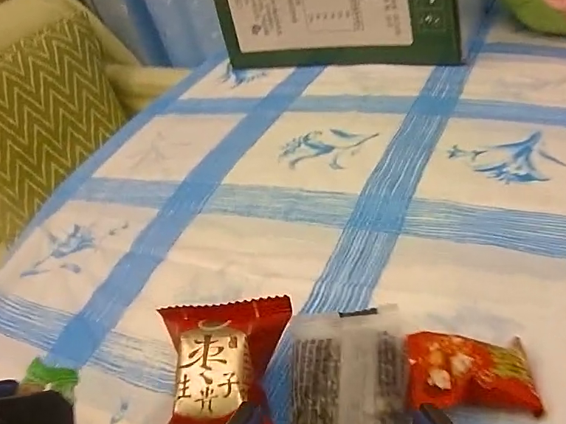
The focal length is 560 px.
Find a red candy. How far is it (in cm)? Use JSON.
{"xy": [454, 371], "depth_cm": 18.0}
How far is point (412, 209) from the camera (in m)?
0.271
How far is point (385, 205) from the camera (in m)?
0.278
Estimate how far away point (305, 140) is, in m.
0.338
